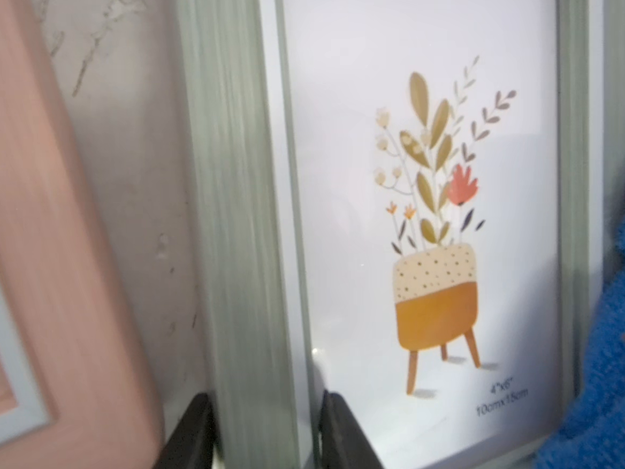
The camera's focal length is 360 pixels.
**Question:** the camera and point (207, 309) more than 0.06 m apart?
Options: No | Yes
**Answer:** Yes

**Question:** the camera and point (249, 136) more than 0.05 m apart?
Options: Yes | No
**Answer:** Yes

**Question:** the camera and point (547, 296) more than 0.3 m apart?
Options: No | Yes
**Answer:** No

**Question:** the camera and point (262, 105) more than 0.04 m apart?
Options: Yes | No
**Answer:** Yes

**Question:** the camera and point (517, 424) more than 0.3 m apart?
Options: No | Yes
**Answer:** No

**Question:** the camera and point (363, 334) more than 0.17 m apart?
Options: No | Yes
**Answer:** No

